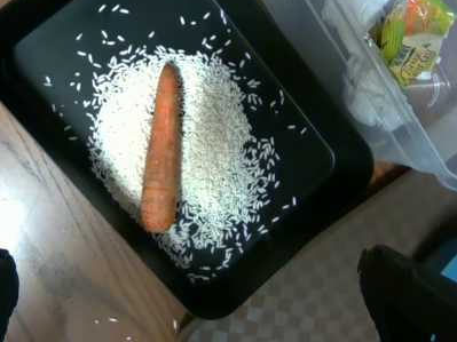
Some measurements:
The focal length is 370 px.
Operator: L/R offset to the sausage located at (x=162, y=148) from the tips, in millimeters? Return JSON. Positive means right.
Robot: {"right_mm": -18}
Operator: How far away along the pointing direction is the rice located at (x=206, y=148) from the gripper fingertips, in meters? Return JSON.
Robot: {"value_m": 0.202}
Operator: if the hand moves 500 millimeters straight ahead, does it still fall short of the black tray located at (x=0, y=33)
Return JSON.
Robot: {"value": false}
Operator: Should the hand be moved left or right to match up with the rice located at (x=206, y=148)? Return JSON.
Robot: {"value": "right"}
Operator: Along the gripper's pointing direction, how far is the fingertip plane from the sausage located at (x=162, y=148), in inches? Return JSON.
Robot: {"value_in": 7.0}
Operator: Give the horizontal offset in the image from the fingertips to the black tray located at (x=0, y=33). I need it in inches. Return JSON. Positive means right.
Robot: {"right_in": -5.2}
